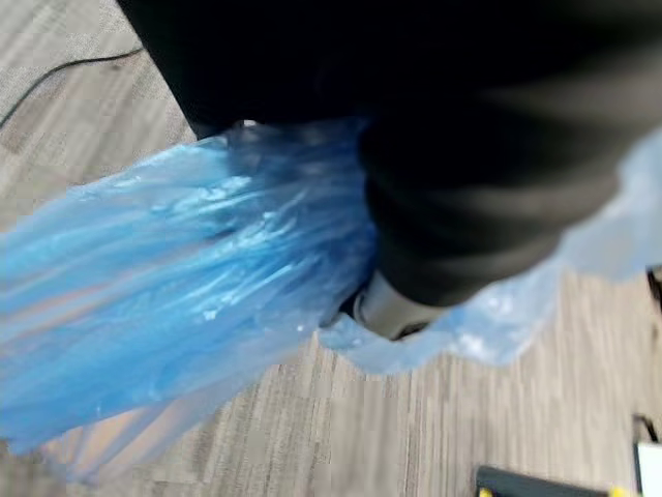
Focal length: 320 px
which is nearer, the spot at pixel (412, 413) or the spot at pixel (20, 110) The spot at pixel (20, 110)
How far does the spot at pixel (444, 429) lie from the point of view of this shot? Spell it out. Forty-seven inches
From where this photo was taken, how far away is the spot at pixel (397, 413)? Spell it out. Forty-four inches
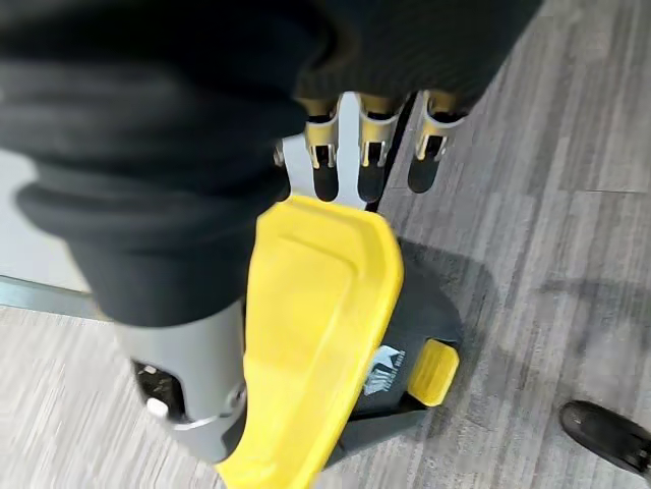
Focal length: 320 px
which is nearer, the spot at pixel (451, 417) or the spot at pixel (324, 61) The spot at pixel (324, 61)
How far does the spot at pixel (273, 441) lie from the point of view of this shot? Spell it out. Fourteen inches
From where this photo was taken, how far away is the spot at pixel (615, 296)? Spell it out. Twenty-one inches
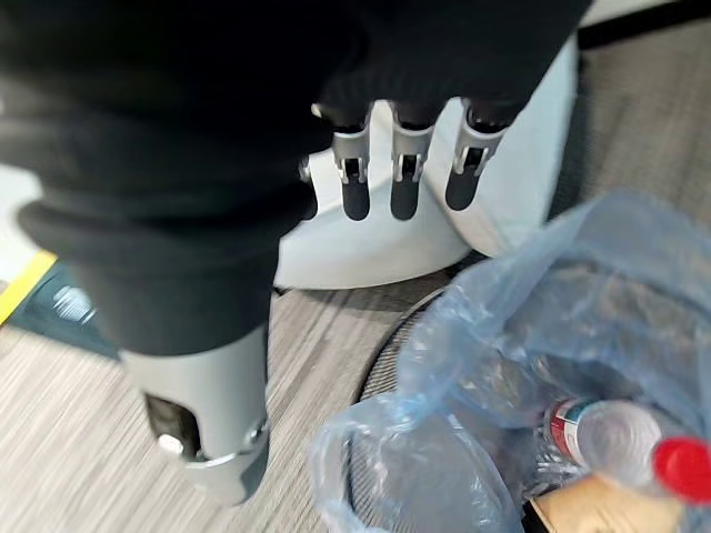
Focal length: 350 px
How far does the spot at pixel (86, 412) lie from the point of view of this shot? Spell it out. Forty-six inches
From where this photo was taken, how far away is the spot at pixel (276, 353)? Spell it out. Thirty inches
